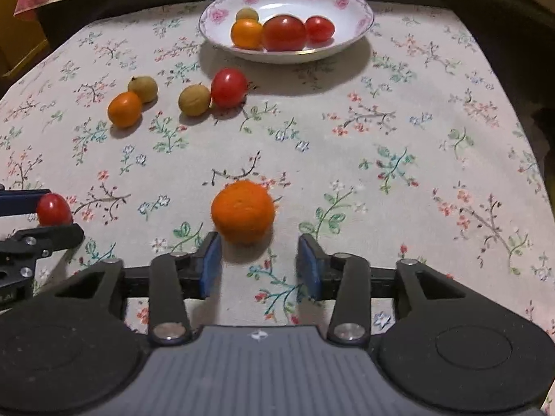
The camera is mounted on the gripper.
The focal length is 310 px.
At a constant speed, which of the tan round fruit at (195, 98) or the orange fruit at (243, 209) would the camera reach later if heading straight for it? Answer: the tan round fruit
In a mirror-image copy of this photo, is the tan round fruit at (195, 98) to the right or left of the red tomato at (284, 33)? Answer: right
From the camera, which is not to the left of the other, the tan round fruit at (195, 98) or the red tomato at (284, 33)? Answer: the red tomato
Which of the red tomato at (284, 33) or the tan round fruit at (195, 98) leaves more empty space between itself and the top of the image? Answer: the tan round fruit
